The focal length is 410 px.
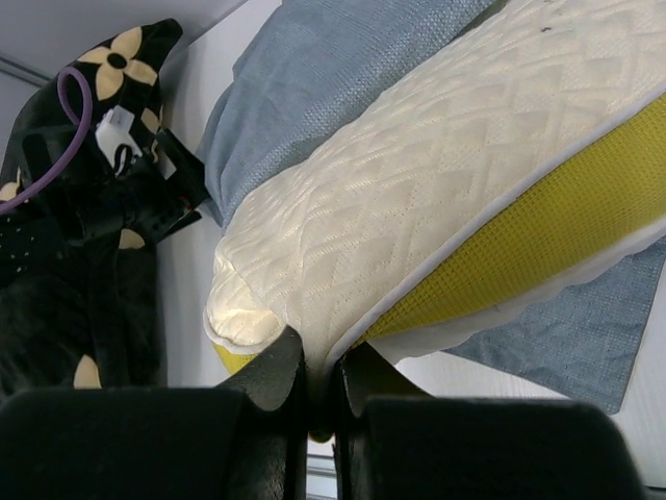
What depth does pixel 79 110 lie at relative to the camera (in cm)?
63.1

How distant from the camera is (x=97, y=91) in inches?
25.36

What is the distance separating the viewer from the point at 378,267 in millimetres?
119

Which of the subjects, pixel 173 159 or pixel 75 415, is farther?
pixel 173 159

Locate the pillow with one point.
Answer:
(437,177)

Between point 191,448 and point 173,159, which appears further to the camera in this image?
point 173,159

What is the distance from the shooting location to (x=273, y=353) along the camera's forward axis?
97 millimetres

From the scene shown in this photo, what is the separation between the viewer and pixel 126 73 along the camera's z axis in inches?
26.28

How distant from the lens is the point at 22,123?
657 millimetres

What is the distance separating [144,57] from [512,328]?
702 millimetres

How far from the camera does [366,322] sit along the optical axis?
0.110 meters

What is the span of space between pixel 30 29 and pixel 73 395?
0.996 meters

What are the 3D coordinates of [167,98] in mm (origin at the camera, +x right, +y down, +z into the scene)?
(-319, -298, 779)

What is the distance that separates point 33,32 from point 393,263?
95.8cm

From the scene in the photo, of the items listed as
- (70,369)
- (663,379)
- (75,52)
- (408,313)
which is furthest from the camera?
(75,52)

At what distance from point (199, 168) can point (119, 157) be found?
0.091 meters

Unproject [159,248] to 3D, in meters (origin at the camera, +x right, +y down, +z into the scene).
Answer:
(-0.305, -0.009, 0.715)

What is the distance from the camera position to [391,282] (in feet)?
0.378
